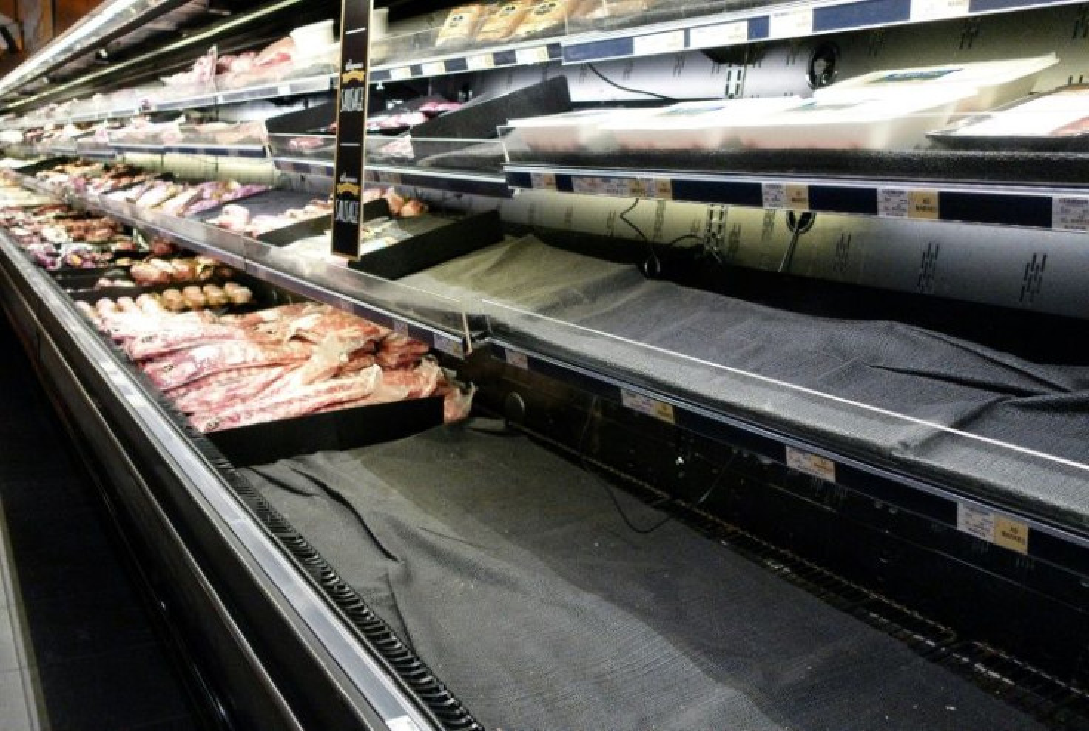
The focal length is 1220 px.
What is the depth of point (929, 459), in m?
1.523
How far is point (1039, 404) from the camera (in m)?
1.626
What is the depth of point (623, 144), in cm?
198.9
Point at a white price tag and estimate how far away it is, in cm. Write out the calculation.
Position in the image: (993, 527)
Endpoints: (958, 514), (1027, 542)
Span in the image = √((1027 - 958)² + (542 - 514)²) = 74 px
Real span ≈ 9.0 cm
Distance from the camera = focal length · real span / span in the image = 1220 · 9.0 / 74 = 148.4 cm
